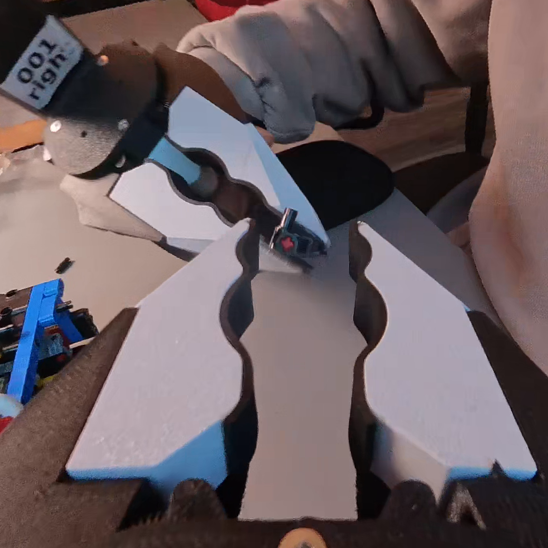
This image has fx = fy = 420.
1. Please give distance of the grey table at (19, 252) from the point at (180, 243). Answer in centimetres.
Roughly 29.1 centimetres in a straight line.
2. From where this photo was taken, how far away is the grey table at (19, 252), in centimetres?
41.0 centimetres or so.
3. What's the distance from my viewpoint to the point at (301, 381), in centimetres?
It's roughly 24.0 centimetres from the lens.
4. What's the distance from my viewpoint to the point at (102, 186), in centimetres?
The point at (102, 186) sits about 21.0 centimetres away.
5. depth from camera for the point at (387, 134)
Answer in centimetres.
About 189.8 centimetres.
